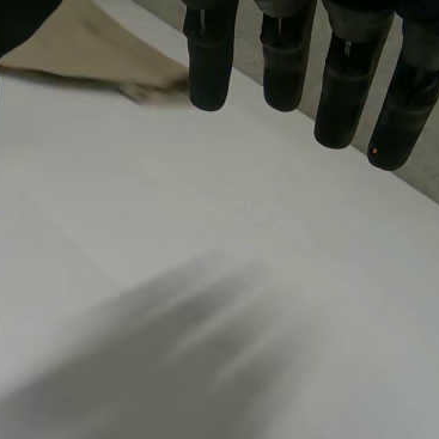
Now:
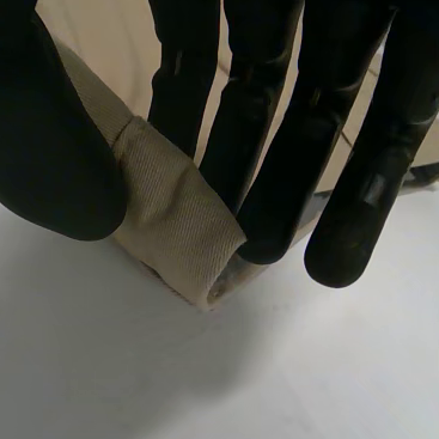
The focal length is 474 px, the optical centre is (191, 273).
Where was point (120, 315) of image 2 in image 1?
out of view
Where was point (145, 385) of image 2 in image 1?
out of view
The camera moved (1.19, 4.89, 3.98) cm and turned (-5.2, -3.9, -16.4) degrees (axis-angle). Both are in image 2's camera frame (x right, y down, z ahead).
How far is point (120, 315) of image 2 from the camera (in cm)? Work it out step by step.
In image 1: out of view, so can't triangulate
Estimated depth ≈ 14.4 cm
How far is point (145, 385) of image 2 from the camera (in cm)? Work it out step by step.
In image 1: out of view, so can't triangulate
Estimated depth ≈ 13.6 cm
